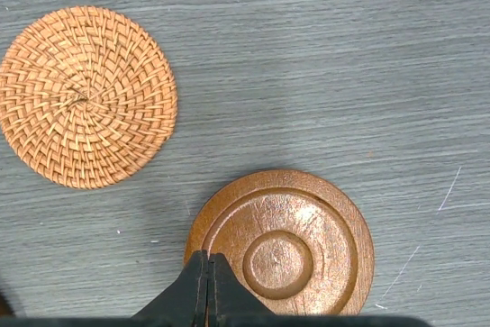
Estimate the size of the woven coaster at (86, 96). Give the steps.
Real span ≈ 9.6 cm
Opposite edges: (21, 33), (149, 160)
Span in the image = √((149 - 21)² + (160 - 33)²) = 180 px
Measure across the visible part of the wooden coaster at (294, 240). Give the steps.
Real span ≈ 10.4 cm
Opposite edges: (213, 196), (369, 286)
Span in the image = √((369 - 213)² + (286 - 196)²) = 180 px
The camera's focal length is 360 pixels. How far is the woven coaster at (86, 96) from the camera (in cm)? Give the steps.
Distance = focal length · real span / span in the image = 360 · 9.6 / 180 = 19.2 cm
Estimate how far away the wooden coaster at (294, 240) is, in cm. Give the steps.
Distance = focal length · real span / span in the image = 360 · 10.4 / 180 = 20.8 cm
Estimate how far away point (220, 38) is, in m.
0.197
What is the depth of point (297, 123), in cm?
20.3
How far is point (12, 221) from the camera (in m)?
0.204
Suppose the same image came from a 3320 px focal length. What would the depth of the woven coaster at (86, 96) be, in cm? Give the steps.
Distance = focal length · real span / span in the image = 3320 · 9.6 / 180 = 177.1 cm
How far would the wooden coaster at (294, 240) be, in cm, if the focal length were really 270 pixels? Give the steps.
Distance = focal length · real span / span in the image = 270 · 10.4 / 180 = 15.6 cm
